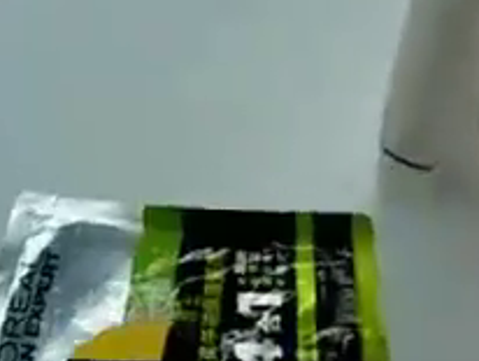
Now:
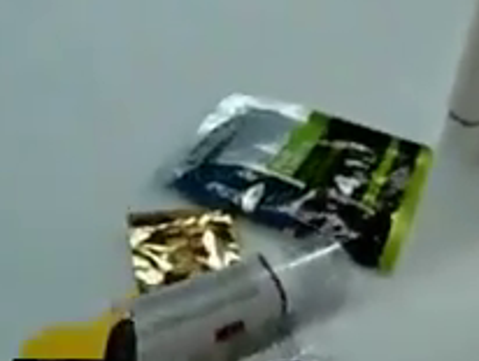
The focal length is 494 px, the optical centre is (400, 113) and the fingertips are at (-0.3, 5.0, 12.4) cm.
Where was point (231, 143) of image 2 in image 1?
[42, 324]
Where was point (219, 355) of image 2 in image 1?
out of view
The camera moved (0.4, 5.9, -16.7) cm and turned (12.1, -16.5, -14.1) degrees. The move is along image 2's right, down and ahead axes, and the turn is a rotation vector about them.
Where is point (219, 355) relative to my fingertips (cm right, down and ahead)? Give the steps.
Match in image 1: out of view, so can't triangulate
Estimated depth ≈ 19.1 cm
Right of the camera ≈ -8.1 cm
Down from the camera ≈ 10.8 cm
Offset = (right, down, depth) − fingertips = (-8.1, 10.8, 19.1) − (-0.3, 5.0, 12.4) = (-7.8, 5.8, 6.7) cm
Between the fingers? no
